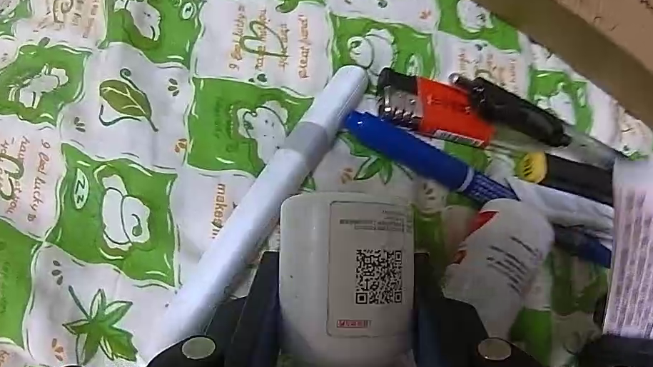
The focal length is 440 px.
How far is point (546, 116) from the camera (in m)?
0.170
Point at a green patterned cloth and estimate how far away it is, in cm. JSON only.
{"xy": [78, 101], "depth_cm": 13.1}
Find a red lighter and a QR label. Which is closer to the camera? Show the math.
Red lighter: pixel (443, 111), depth ≈ 16.4 cm
QR label: pixel (350, 249), depth ≈ 9.6 cm
Compare the depths: 9.6 < 16.4
Closer to the camera: QR label
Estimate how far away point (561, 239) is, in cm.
16.1
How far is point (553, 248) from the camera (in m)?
0.163
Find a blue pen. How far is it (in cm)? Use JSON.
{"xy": [421, 157], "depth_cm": 15.3}
